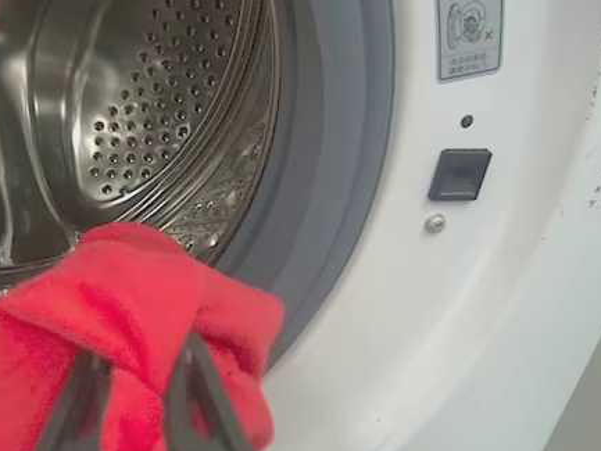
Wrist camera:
What depth does the camera see the spot at pixel (157, 92) at?
Answer:
Somewhere near 0.624 m.
What depth does the camera see the spot at pixel (580, 300) at?
Answer:
Somewhere near 0.352 m.
What depth does the camera see the spot at pixel (206, 390) at?
Answer:
Somewhere near 0.087 m.
What depth does the camera see the spot at pixel (547, 197) at?
Answer:
Somewhere near 0.319 m.
